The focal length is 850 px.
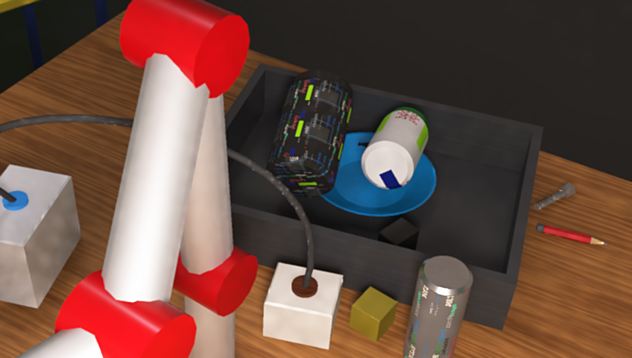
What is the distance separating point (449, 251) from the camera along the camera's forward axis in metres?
1.042

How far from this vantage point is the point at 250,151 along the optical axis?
1165mm

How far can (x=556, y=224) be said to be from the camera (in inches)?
43.15

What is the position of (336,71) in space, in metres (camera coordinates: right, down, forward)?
(0.058, -0.305, 2.422)

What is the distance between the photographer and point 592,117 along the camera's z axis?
233.1cm

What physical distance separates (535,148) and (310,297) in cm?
38.2

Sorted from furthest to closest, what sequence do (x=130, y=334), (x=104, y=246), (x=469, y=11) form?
(x=469, y=11) → (x=104, y=246) → (x=130, y=334)

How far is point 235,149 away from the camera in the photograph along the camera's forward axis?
1141mm

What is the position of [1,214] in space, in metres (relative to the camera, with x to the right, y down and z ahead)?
(-0.335, 0.038, 0.905)

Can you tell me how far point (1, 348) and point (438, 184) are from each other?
1.893 ft

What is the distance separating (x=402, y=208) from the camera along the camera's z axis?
1072mm

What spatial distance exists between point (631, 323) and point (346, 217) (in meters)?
0.359

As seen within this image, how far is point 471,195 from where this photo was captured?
1.124 m

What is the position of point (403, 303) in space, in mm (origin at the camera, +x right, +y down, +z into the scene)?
(101, 144, 978)

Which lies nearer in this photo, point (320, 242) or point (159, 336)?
point (159, 336)

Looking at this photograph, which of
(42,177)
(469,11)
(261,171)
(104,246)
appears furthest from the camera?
(469,11)

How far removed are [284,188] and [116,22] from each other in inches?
28.20

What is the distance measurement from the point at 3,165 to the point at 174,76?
662 millimetres

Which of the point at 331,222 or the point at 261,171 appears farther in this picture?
the point at 331,222

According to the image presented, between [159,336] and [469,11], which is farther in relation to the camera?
[469,11]

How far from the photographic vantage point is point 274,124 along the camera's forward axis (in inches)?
47.87

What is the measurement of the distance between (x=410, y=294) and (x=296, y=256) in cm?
13.7

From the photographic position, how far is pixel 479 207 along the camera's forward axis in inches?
43.60
